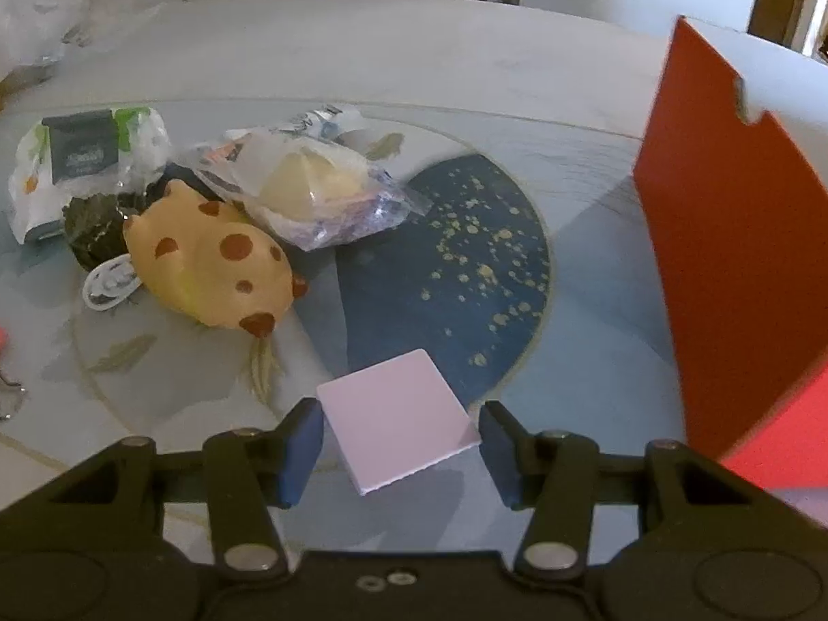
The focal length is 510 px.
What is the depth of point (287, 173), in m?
0.19
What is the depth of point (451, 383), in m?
0.20
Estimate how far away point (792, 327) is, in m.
0.12
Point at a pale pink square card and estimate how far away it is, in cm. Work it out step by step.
Pixel: (397, 418)
Opposite edges: (337, 441), (451, 392)
Size in the image = sqrt((451 - 337)**2 + (441 - 392)**2) = 124 px
True size ~ 3.7 cm
Distance from the camera = focal length * true size / size in the image = 510 * 3.7 / 124 = 15.2 cm
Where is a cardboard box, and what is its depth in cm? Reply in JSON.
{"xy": [798, 196], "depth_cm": 12.0}
